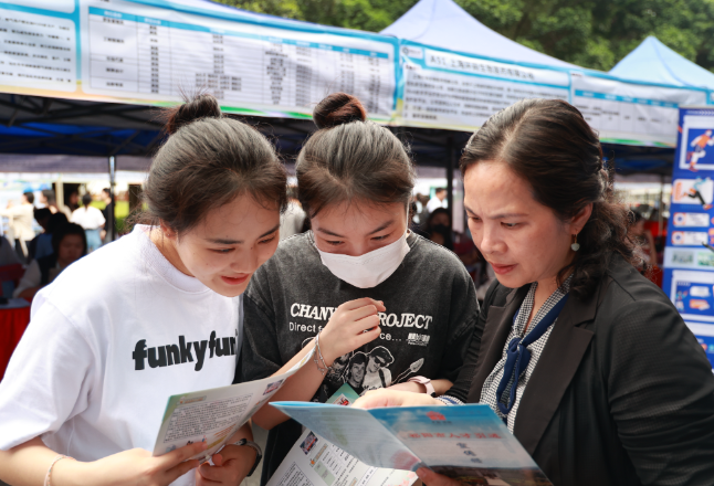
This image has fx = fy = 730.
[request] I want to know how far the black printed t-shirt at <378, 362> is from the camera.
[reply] It's roughly 1.085 metres from the lens.
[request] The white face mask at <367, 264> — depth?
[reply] 1.068 metres, roughly.
